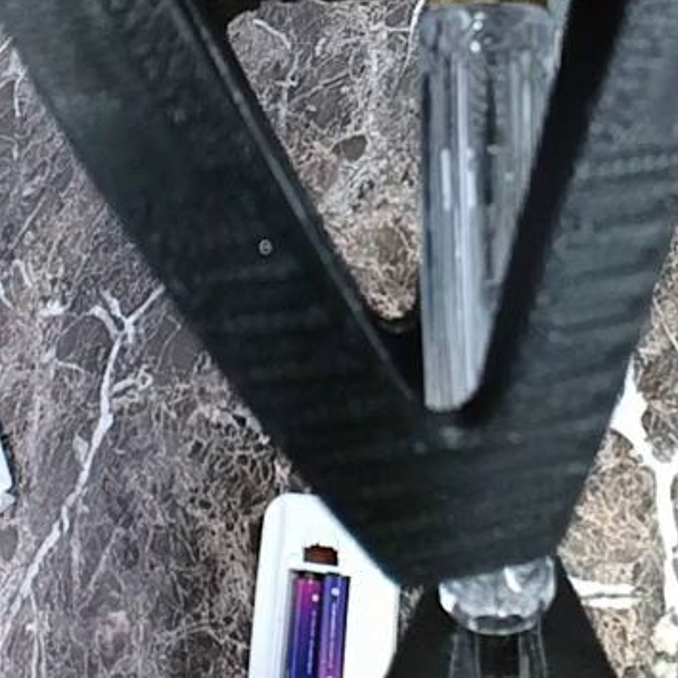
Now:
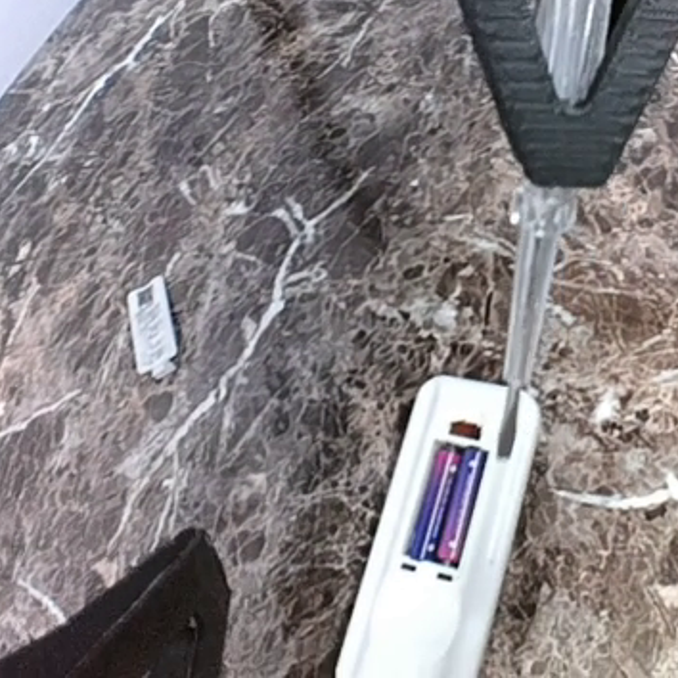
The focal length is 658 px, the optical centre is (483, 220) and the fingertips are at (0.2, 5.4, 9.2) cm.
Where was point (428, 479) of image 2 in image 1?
[290, 610]
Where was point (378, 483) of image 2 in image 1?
[242, 612]
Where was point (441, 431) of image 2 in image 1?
[295, 559]
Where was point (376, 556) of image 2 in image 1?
out of view
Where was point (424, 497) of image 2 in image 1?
[290, 629]
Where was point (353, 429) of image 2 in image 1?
[205, 555]
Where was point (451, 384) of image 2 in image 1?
[297, 502]
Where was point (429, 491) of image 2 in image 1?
[295, 623]
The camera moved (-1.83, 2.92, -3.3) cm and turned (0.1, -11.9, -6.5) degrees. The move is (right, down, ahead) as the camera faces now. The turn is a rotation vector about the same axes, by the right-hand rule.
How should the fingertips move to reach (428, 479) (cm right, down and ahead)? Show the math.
In image 1: (290, 610)
Lens distortion: too large to triangulate
Estimated depth ≈ 22.8 cm
Right of the camera ≈ -2.0 cm
Down from the camera ≈ 9.5 cm
From the fingertips = (right, down, depth) − fingertips = (-2.0, 9.5, 22.8) − (0.2, 5.4, 9.2) = (-2.2, 4.1, 13.6) cm
If I closed now, would that point be between the fingertips? no
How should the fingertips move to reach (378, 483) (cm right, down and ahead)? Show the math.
In image 1: (242, 612)
Lens distortion: too large to triangulate
Estimated depth ≈ 24.8 cm
Right of the camera ≈ -4.2 cm
Down from the camera ≈ 10.6 cm
From the fingertips = (right, down, depth) − fingertips = (-4.2, 10.6, 24.8) − (0.2, 5.4, 9.2) = (-4.4, 5.2, 15.6) cm
If I closed now, would that point be between the fingertips? no
